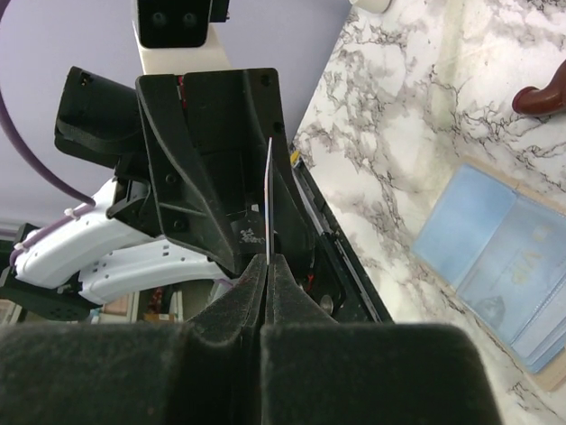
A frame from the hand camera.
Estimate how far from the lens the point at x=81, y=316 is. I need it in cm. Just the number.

48.0

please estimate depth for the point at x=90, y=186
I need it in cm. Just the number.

68.1

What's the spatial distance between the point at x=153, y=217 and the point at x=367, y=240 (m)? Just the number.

0.242

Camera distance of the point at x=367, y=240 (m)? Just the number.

0.423

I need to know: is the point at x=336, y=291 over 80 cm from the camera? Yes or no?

No

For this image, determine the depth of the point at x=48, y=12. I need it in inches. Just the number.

20.0

